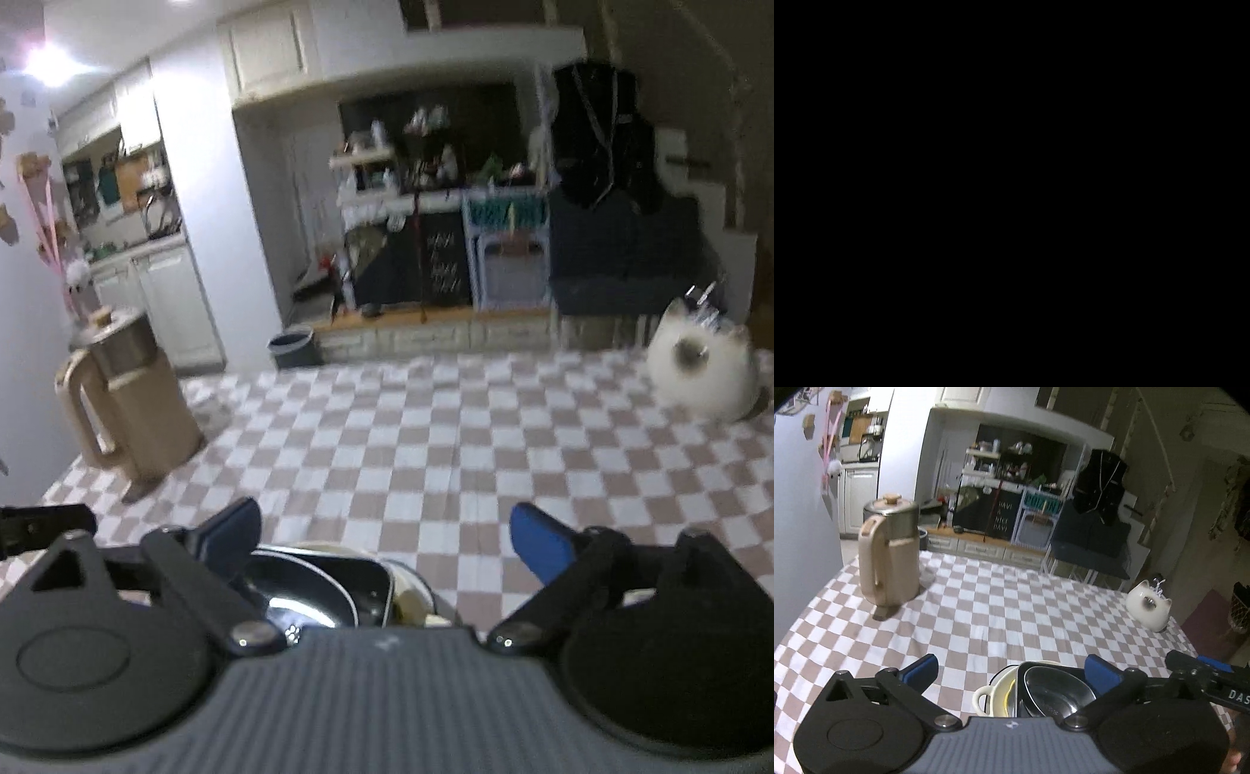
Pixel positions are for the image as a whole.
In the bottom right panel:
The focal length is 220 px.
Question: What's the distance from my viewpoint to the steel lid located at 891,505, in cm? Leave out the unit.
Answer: 35.6

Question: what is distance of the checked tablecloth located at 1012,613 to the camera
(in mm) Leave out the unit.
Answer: 525

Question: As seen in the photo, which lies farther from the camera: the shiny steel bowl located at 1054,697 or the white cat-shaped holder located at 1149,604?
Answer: white cat-shaped holder

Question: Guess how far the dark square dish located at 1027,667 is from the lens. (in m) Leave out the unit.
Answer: 0.289

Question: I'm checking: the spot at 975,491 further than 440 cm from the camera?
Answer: No

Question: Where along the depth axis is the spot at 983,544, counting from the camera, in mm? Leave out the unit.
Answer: 2103

